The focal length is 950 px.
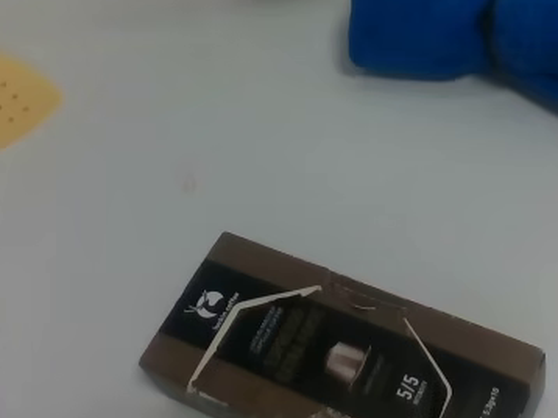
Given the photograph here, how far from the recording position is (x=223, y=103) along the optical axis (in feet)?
1.64

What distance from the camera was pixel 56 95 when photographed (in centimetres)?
52.5

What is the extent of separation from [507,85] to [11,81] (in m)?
0.27

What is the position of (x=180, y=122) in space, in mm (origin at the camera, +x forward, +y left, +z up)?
(498, 51, 45)

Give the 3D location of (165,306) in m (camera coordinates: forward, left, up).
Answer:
(0.438, 0.050, -0.044)

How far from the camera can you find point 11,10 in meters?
0.57

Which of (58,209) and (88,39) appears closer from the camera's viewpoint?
(58,209)

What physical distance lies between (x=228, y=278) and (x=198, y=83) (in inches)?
5.97

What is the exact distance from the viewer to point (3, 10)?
57.5 cm

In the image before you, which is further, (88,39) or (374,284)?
(88,39)

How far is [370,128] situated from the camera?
1.546 ft

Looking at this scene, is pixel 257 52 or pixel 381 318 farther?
pixel 257 52

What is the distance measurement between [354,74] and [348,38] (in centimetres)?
2.7

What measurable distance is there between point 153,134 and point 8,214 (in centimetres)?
8.0

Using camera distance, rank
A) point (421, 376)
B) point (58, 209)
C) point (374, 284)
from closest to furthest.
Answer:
point (421, 376), point (374, 284), point (58, 209)

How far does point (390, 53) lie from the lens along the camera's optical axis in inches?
18.30

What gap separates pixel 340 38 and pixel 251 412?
22.6cm

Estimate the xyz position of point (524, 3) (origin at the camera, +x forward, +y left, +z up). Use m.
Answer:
(0.425, -0.112, 0.094)

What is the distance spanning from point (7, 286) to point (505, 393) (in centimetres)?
24.1

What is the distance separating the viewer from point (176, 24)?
54.1 cm

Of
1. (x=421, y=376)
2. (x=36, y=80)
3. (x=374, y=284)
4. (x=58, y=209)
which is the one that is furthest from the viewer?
(x=36, y=80)

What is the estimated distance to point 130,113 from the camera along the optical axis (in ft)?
1.67

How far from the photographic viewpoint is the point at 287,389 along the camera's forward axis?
36.6 centimetres
